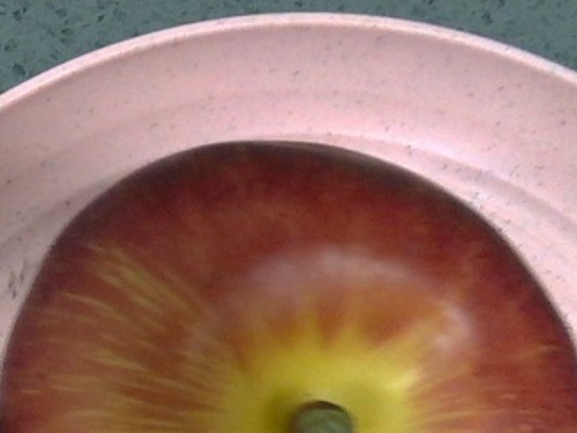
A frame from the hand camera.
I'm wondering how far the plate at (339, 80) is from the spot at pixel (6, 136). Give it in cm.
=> 6.6 cm.
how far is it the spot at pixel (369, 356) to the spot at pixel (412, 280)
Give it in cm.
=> 0.9 cm.
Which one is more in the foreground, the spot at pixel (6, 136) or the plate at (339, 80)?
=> The spot at pixel (6, 136).
